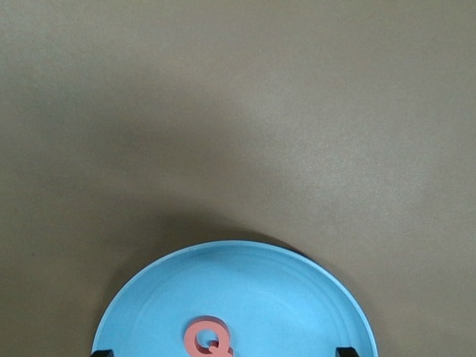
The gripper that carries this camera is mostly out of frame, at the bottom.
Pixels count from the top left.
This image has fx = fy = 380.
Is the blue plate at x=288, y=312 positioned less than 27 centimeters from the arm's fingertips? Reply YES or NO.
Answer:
YES
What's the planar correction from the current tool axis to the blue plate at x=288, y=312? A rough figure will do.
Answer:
4 centimeters right and 2 centimeters down
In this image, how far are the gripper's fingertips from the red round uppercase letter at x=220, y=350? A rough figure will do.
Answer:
Roughly 11 centimeters
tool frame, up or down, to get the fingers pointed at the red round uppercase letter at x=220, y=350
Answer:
Down
